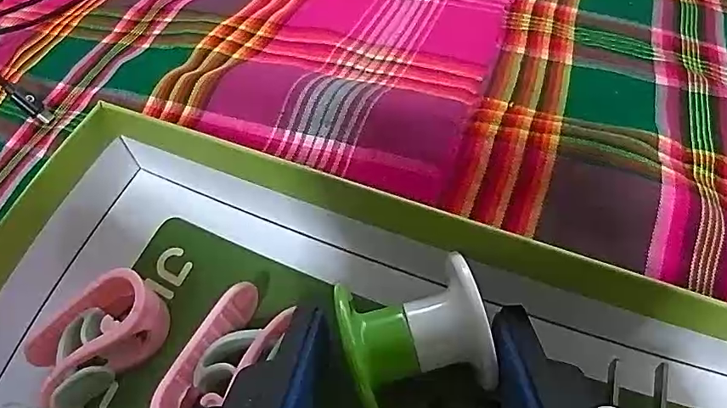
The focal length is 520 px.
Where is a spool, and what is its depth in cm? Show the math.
Position in the image: (438, 331)
Edge pixels: (345, 356), (486, 317)
Span in pixels = sqrt((486 - 345)**2 + (356 - 317)**2) = 146 px
Physical span ~ 3.1 cm
Distance = focal length * physical span / span in pixels = 520 * 3.1 / 146 = 11.0 cm
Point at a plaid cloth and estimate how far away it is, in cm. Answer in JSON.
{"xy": [542, 74], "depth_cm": 19.8}
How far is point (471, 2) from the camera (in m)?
0.229
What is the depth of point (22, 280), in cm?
13.2
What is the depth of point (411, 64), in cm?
20.5
